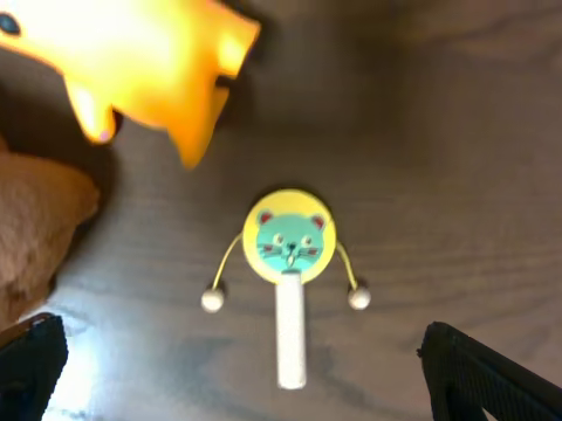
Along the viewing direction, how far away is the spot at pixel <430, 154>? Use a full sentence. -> Relative to the camera, the spot at pixel <430, 154> sits at a depth of 23.8 centimeters.
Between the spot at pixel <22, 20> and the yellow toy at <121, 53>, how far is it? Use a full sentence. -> Taking depth into account, the yellow toy at <121, 53> and the spot at pixel <22, 20> are 3.9 centimeters apart.
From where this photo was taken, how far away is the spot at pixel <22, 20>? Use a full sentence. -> The scene depth at the spot at pixel <22, 20> is 13.5 centimeters.
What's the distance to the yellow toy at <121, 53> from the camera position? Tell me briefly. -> The depth of the yellow toy at <121, 53> is 14.2 centimeters.
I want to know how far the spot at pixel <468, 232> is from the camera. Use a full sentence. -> In this image, the depth of the spot at pixel <468, 232> is roughly 24.3 centimeters.
